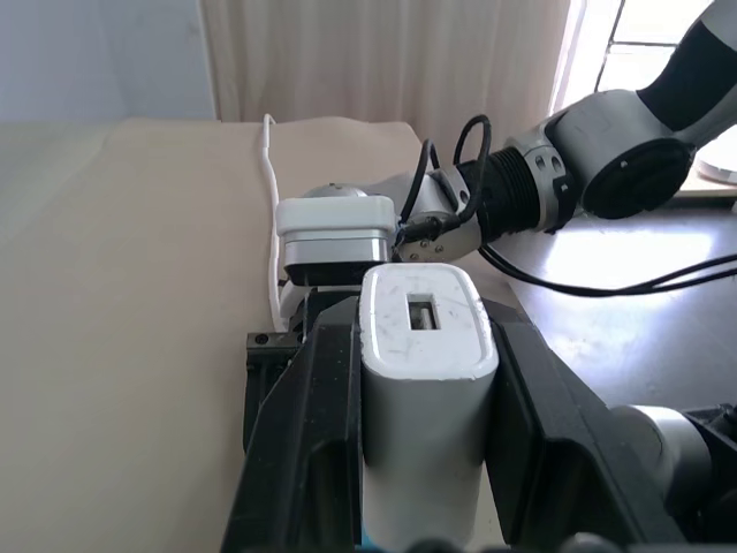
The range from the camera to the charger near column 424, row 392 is 7 cm.
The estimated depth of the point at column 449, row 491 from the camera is 8 cm.
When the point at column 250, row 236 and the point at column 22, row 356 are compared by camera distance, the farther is the point at column 250, row 236.
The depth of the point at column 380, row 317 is 8 cm.
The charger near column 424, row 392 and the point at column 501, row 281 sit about 30 cm from each other.
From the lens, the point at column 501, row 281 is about 35 cm away.
